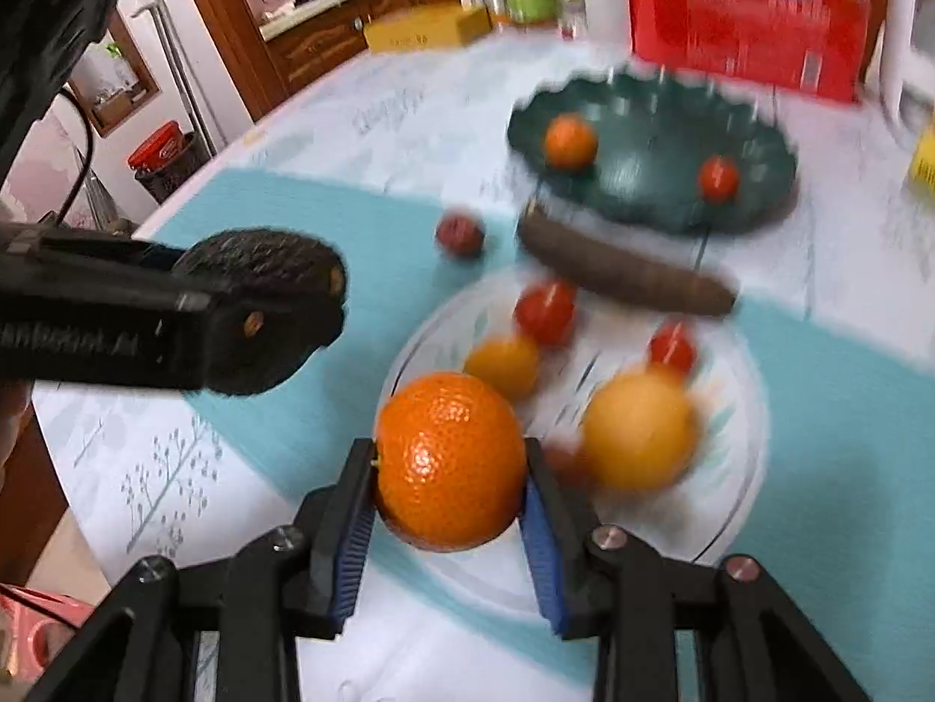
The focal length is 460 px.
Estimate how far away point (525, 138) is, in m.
0.340
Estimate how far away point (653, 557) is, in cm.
6.9
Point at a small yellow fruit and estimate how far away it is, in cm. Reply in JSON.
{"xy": [504, 367], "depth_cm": 21.3}
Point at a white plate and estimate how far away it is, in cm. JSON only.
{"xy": [720, 450], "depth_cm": 18.4}
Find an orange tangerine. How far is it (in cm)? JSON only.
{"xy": [449, 461], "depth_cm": 9.9}
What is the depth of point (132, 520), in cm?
23.0
